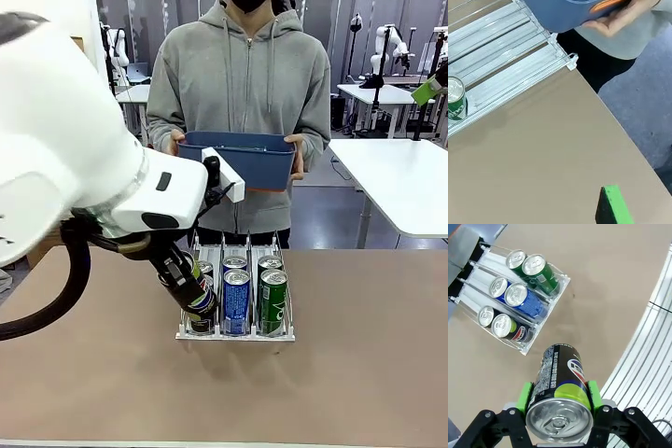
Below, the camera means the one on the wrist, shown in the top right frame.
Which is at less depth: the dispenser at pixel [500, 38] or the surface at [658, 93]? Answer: dispenser at pixel [500, 38]
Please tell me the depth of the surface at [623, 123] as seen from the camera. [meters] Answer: 1.766
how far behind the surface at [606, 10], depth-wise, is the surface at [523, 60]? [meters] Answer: 0.229
